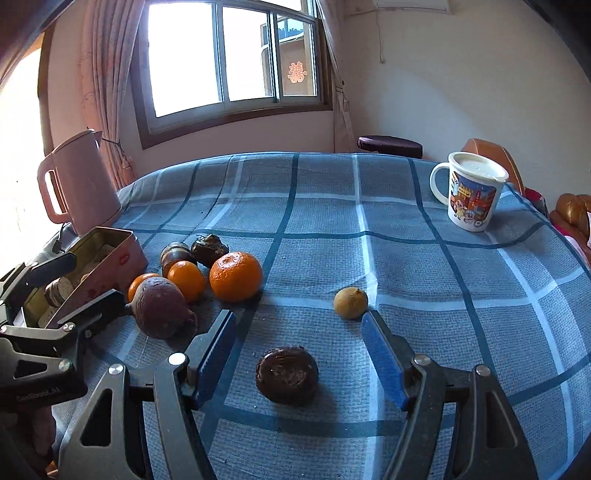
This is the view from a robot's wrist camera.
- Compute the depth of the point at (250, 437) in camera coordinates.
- 104 millimetres
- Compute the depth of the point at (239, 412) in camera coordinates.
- 118 millimetres
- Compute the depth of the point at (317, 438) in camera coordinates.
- 102 millimetres
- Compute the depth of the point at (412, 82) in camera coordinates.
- 1548 millimetres
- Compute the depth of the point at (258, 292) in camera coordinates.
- 205 millimetres
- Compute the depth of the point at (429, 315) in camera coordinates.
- 166 millimetres
